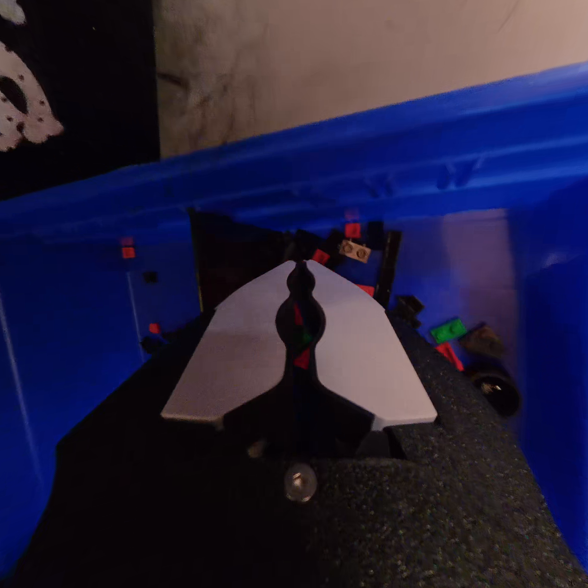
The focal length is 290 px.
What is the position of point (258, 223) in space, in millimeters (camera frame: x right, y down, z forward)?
(-18, -37, 148)

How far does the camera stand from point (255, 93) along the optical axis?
174 mm

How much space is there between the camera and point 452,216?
0.144 meters

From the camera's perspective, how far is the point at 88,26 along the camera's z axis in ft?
0.533

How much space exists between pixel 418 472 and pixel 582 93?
0.073 metres

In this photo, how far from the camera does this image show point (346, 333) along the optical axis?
87mm

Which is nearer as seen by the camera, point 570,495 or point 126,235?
point 570,495

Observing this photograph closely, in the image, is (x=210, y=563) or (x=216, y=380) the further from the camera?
(x=216, y=380)

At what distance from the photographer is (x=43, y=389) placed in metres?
0.185

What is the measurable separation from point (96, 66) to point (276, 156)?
0.181 m

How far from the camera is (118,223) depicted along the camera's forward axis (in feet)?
0.453

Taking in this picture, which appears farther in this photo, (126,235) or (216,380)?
(126,235)

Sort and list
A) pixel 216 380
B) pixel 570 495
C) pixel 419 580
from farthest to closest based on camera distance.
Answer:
pixel 570 495
pixel 216 380
pixel 419 580

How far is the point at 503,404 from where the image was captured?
13.8 cm

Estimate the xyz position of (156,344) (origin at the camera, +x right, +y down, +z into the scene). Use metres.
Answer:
(-0.107, 0.038, 0.232)

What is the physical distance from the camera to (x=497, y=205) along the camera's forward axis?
0.420 feet

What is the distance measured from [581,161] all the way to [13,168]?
0.242 meters

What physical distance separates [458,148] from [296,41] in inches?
5.77

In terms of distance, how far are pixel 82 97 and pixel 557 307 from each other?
26.3 cm

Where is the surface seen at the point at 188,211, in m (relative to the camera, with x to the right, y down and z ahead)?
(-0.041, -0.033, 0.112)

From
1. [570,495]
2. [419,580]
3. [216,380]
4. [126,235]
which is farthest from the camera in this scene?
[126,235]

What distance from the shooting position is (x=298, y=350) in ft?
0.591
